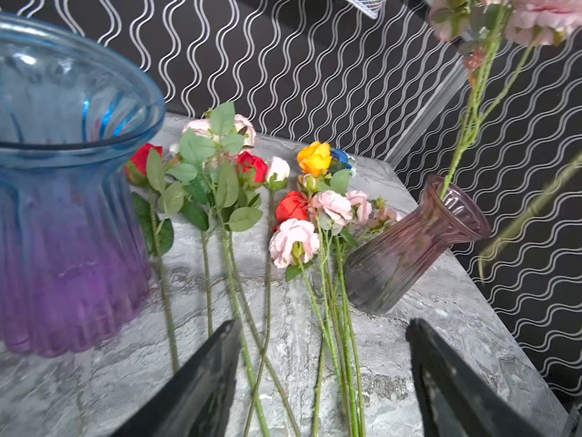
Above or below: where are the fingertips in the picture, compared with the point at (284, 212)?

below

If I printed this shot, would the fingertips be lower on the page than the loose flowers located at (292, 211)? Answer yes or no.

yes

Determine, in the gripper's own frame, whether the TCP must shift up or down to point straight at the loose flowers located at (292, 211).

down

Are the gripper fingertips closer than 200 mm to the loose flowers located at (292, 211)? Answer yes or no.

no

